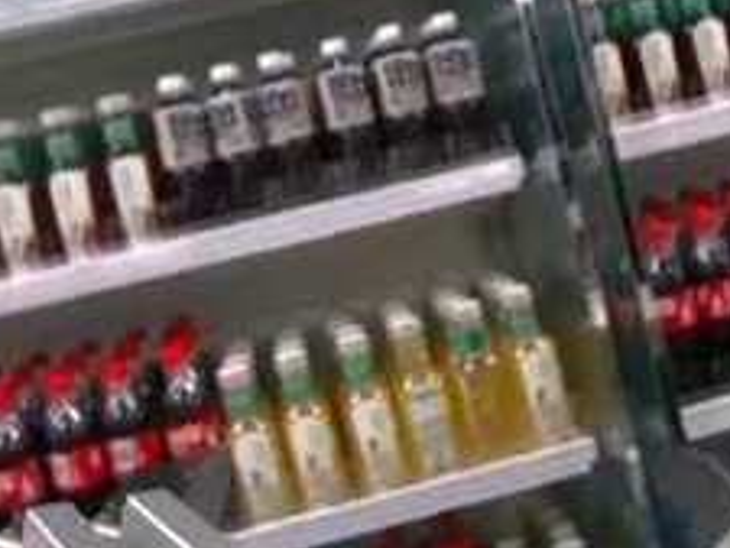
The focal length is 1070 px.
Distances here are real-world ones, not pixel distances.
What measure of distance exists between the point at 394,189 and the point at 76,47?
532mm

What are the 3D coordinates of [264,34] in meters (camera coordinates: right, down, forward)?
(-0.148, -0.356, 1.570)

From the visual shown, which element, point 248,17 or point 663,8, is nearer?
point 663,8

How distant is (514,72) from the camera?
1266 mm

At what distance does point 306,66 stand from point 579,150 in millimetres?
437

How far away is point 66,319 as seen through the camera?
5.139 feet

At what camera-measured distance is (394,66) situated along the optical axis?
1.33m

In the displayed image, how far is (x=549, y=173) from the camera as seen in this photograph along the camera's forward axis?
4.111ft

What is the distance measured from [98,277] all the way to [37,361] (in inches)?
10.84

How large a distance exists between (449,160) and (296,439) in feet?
1.30

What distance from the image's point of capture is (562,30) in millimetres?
1215

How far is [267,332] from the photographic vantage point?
1591 millimetres

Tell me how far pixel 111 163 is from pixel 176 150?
79 millimetres

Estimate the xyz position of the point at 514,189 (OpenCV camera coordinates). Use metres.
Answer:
(0.189, -0.107, 1.342)

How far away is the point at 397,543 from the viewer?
57.63 inches

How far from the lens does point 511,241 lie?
56.50 inches

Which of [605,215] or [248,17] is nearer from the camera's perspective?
[605,215]

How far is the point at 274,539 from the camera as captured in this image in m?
1.26

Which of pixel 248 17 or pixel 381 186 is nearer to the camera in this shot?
pixel 381 186

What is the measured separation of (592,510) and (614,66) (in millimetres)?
567

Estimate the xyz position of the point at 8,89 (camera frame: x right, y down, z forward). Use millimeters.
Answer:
(-521, -272, 1561)
